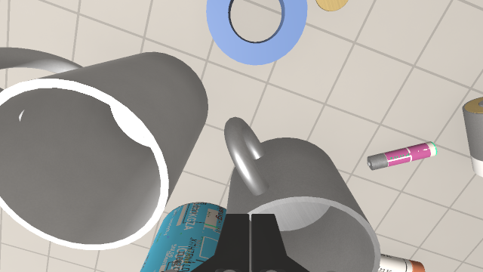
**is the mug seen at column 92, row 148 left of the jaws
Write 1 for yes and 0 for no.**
1

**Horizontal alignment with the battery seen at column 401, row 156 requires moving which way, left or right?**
Right

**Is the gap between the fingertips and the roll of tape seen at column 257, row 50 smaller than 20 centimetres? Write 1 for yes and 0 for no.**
1

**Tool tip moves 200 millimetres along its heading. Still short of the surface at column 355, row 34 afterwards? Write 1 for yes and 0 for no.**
0

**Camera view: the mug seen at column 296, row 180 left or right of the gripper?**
Right

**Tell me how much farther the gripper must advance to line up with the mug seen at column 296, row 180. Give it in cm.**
4.7 centimetres

